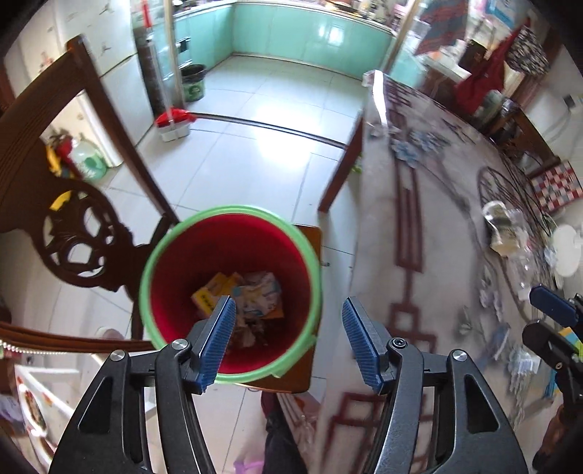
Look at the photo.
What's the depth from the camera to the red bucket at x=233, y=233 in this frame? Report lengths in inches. Approx. 13.9 in.
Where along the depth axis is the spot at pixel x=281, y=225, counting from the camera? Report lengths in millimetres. Approx. 305 mm.
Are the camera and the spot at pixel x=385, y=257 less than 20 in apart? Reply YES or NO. YES.
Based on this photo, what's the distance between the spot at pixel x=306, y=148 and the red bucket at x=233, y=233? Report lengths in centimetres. Approx. 112.3 cm.
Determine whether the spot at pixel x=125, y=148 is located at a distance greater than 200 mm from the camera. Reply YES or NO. YES.
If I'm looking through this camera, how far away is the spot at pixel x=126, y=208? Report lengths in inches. Approx. 39.3 in.
